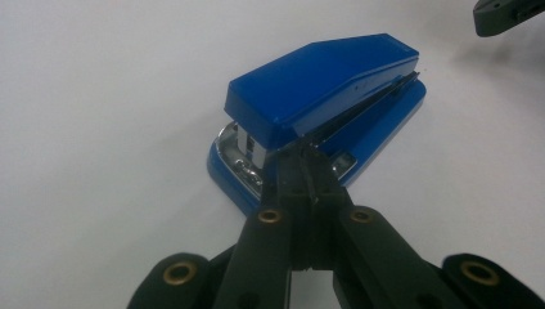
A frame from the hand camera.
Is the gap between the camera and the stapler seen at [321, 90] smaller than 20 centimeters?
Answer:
yes
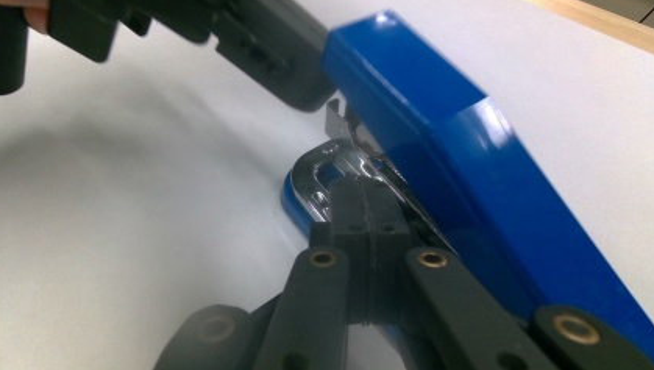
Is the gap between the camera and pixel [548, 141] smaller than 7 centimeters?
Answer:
no
